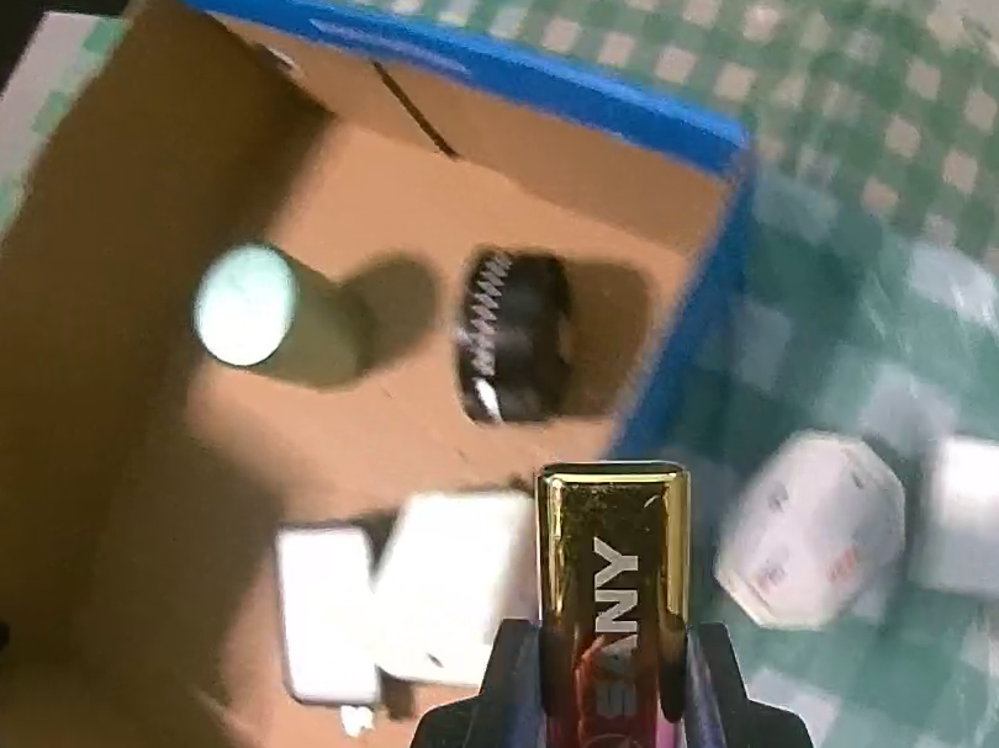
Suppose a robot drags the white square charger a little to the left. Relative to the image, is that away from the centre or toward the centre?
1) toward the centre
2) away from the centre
1
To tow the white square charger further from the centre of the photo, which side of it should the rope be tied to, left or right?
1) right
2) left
1
